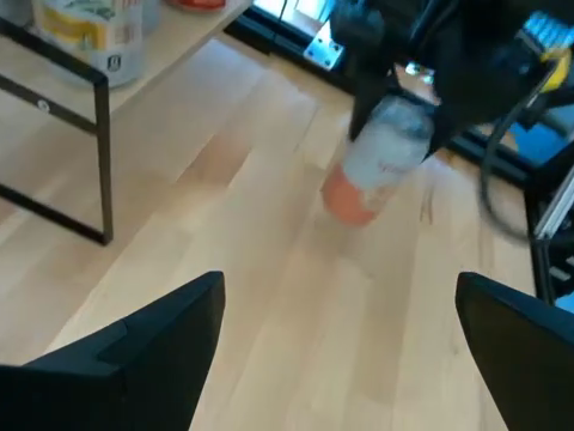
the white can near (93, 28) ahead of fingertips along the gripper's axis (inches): 5.2
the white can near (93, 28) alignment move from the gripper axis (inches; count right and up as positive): [-4.9, 3.2]
